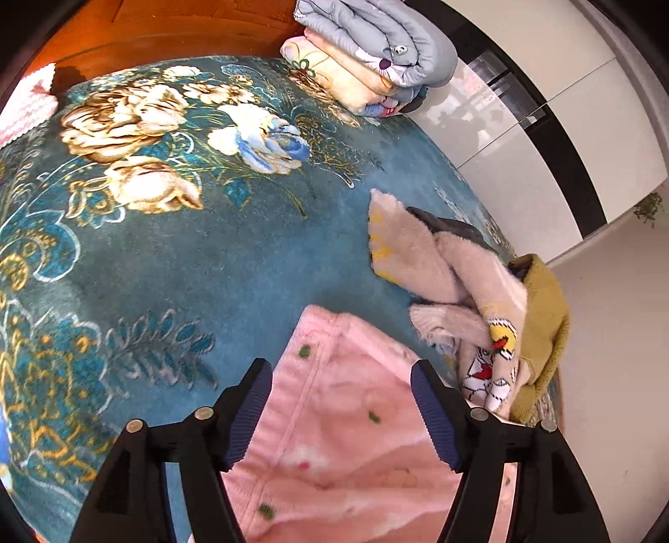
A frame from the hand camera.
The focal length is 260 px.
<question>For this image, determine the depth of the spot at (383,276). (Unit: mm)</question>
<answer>About 312 mm from the camera.</answer>
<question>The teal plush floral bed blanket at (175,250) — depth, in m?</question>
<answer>Depth: 0.18 m.</answer>
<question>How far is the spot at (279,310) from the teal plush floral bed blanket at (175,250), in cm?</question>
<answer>10 cm or so.</answer>
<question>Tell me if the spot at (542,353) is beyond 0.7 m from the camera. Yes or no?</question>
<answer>No.</answer>
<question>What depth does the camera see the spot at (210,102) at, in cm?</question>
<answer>Somewhere near 27 cm.</answer>
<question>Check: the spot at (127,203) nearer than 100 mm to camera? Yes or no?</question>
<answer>No.</answer>
